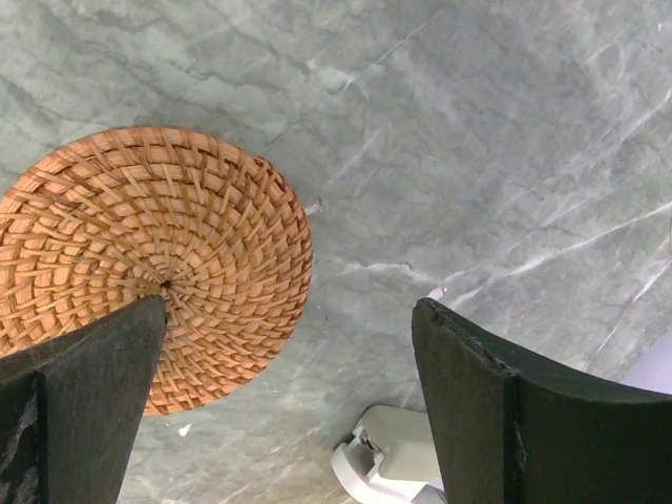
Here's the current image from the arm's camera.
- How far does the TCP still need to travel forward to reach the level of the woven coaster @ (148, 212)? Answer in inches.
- roughly 0.7 in
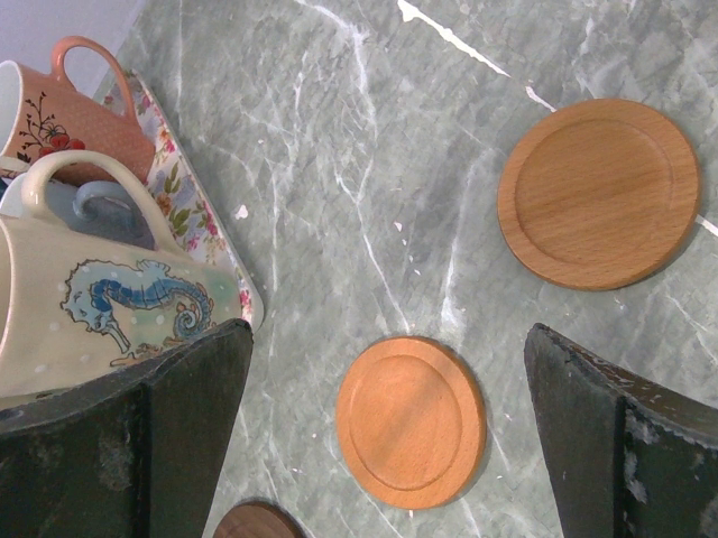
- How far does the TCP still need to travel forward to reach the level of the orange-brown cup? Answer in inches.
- roughly 8.1 in
